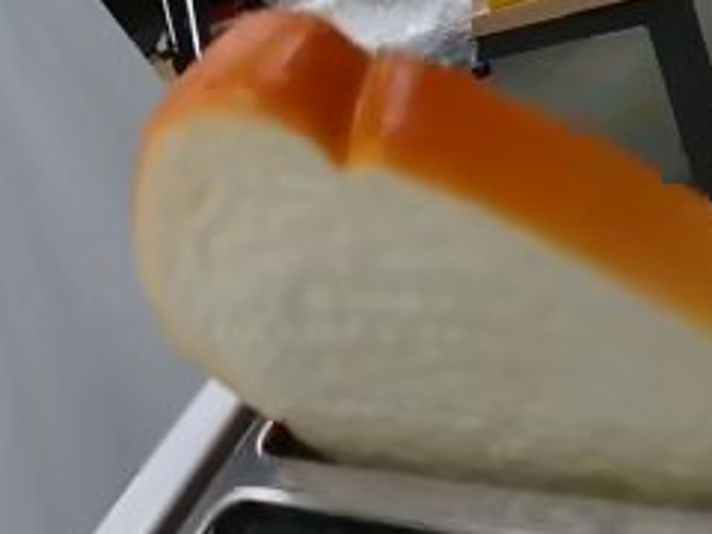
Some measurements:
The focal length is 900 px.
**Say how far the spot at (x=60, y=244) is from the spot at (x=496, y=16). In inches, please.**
22.0 in

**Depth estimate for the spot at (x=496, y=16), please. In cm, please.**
106.9 cm

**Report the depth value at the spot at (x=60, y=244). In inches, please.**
38.7 in

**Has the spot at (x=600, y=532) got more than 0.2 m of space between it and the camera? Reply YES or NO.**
NO

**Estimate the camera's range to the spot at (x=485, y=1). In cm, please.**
108.3 cm

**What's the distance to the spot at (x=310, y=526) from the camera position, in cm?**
17.6 cm

